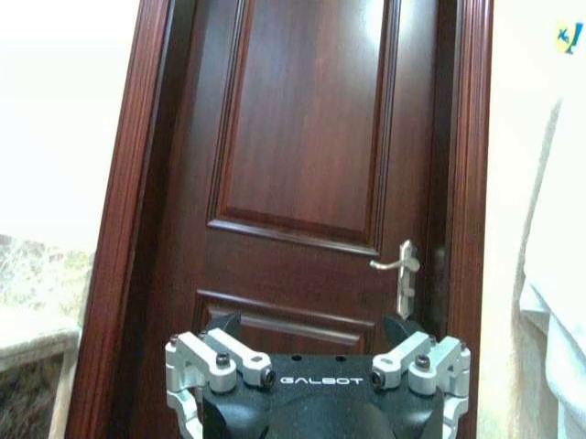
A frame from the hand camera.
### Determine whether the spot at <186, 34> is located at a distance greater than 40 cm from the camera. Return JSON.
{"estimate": true}

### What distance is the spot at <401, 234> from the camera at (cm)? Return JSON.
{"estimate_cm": 74.7}

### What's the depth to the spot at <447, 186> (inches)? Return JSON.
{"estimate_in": 26.7}

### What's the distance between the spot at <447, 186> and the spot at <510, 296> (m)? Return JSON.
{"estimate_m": 0.221}

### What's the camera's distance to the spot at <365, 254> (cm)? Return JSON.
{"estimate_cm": 74.2}

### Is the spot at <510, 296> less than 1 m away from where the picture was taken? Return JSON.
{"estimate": true}

